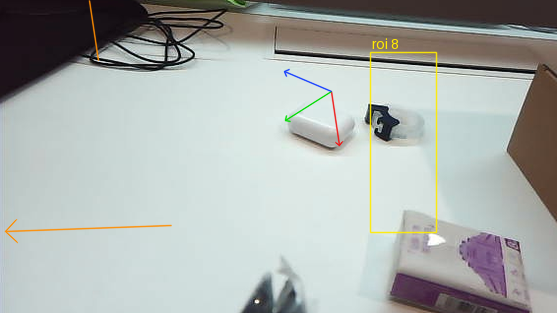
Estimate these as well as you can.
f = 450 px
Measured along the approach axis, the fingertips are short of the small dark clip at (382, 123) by 0.293 m.
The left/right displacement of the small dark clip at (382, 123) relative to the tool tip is 0.063 m to the right.
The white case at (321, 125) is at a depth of 0.393 m.
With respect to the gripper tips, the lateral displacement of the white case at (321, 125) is 0.007 m to the right.
